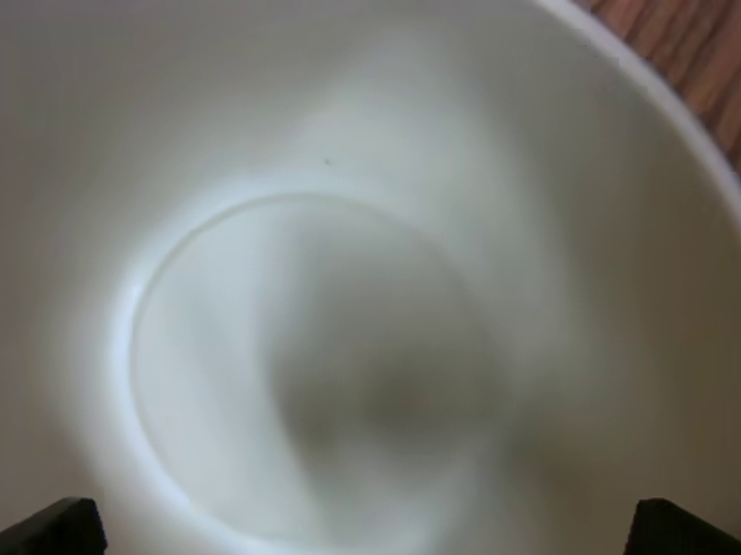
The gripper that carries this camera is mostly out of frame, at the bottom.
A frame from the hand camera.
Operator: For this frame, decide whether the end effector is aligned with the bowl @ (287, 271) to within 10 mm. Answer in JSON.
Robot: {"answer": false}
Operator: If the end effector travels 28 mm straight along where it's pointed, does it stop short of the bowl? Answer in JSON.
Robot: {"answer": true}
